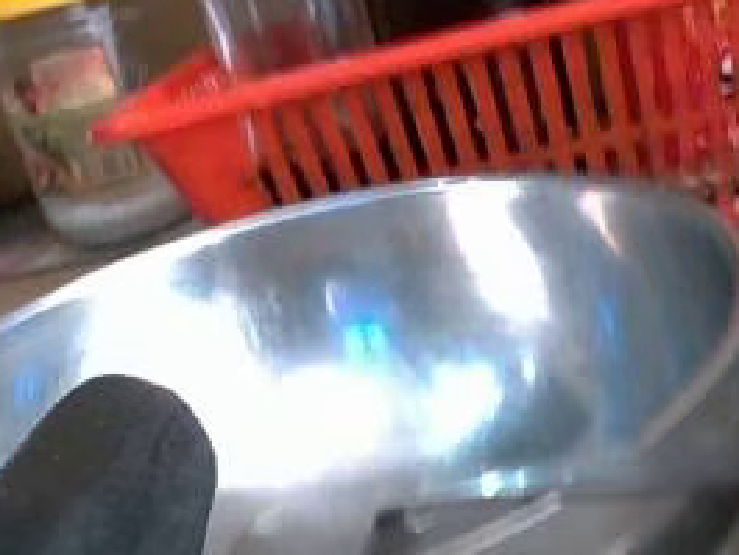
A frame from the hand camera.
Going by depth from the camera, is the spot at column 405, row 274 the nearer one relative to the spot at column 151, row 204? Return a boolean. -> true
What depth does the camera see the spot at column 121, row 68 at, in centimetres? -> around 49 cm
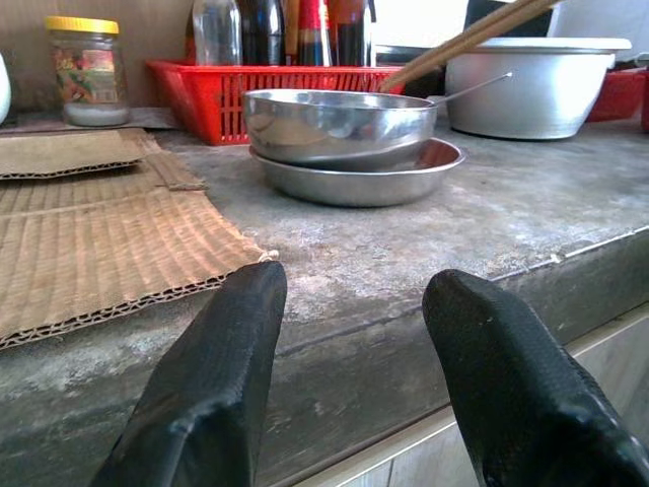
Going by depth from the camera, is the spot at column 184, row 85 the nearer one relative to the bowl at column 339, row 122? Return a boolean. -> false
What depth does the camera see the spot at column 557, row 106 at, in centimetres? -> around 52 cm
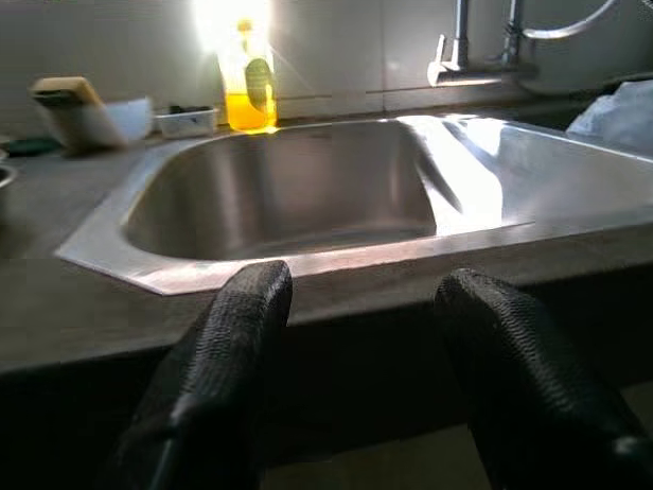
Going by depth from the camera, is the dark counter at column 56, row 327 the nearer one relative to the spot at column 230, row 203? Return a boolean. -> true
What depth does the camera see the spot at column 336, row 444 at, in centimetres? -> around 20 cm
